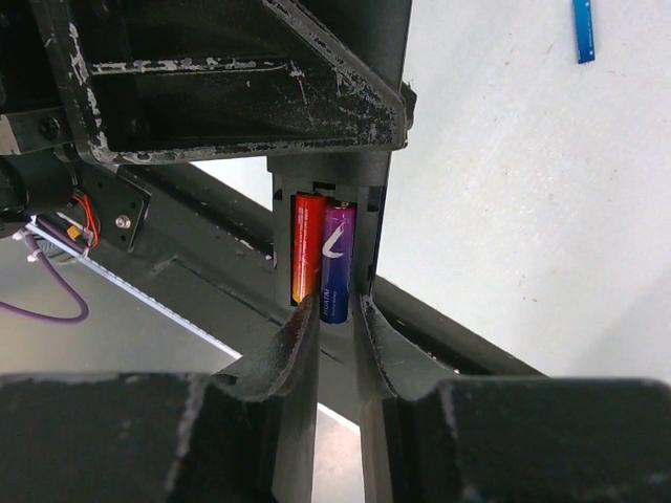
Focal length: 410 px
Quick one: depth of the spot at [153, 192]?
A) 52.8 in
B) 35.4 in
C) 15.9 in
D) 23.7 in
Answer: C) 15.9 in
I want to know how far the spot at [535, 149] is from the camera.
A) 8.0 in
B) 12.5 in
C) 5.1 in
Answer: B) 12.5 in
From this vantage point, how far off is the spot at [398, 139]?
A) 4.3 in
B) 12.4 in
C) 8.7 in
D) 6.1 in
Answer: A) 4.3 in
